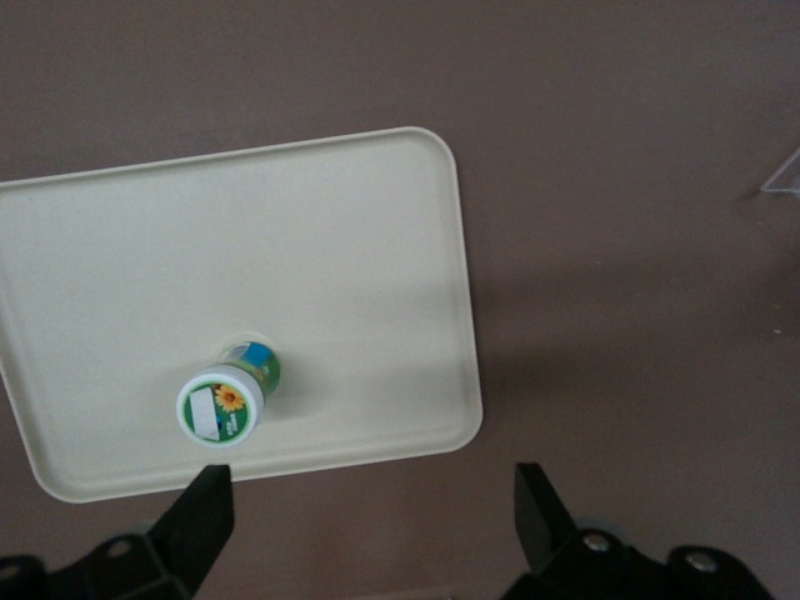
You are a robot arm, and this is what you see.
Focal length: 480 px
How far left/right must the TCP travel to sit in line with the tray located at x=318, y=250 in cm? left: 6.1 cm
how far is the tray in front of gripper along the direction its pointing
(in cm) 23.7 cm
